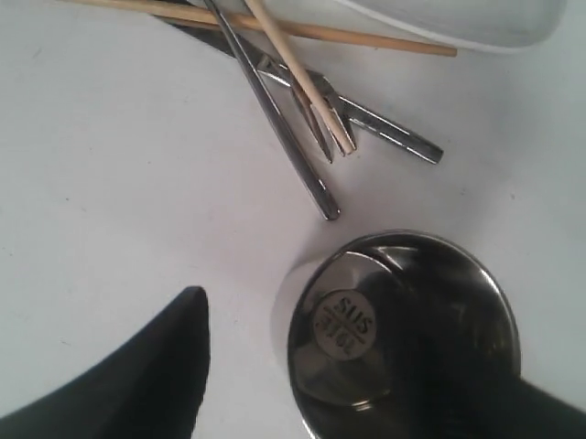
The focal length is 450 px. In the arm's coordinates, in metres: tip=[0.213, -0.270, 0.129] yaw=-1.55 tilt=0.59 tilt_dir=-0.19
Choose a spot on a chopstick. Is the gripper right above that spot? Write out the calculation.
Chopstick: at (273, 32)
Going straight down, the gripper lands at: (284, 314)
Gap right in the picture ≈ 0.000 m
Gap up in the picture ≈ 0.141 m
Picture right, in the arm's axes = (cos(yaw), sin(yaw)) = (cos(-1.55), sin(-1.55)) = (0.021, -1.000)
Picture up, in the arm's axes = (-sin(yaw), cos(yaw)) = (1.000, 0.021)
Move = gap right × picture right + gap up × picture up = 0.000 × (0.021, -1.000) + 0.141 × (1.000, 0.021) = (0.141, 0.003) m
Target = tip + move = (0.213, -0.270) + (0.141, 0.003) = (0.354, -0.267) m
Distance to move = √(0.141² + 0.003²) = 0.141 m
Lined up (within 0.02 m)? 0.141 ≥ 0.02, so no
